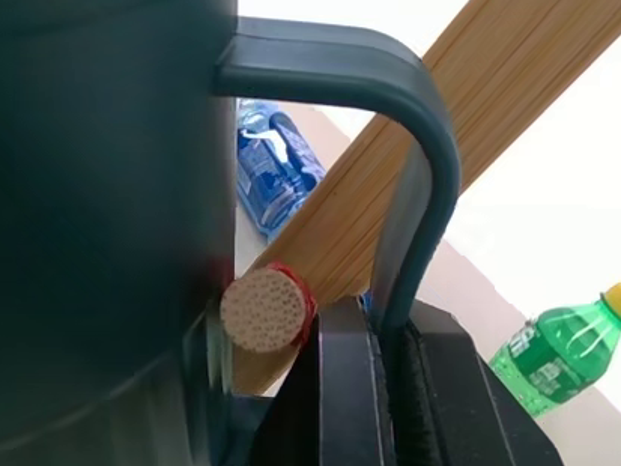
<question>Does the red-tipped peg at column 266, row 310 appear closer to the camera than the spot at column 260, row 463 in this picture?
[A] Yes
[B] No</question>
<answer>B</answer>
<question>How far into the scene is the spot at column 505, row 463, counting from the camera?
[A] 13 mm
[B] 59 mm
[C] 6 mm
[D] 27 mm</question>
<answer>B</answer>
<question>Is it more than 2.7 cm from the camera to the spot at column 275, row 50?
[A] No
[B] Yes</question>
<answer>B</answer>
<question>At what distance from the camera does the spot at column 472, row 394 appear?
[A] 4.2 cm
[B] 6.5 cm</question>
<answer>B</answer>
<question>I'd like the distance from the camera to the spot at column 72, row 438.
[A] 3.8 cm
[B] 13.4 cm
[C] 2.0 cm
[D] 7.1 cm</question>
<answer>D</answer>
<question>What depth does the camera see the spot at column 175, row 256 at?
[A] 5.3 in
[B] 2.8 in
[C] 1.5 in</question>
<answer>B</answer>
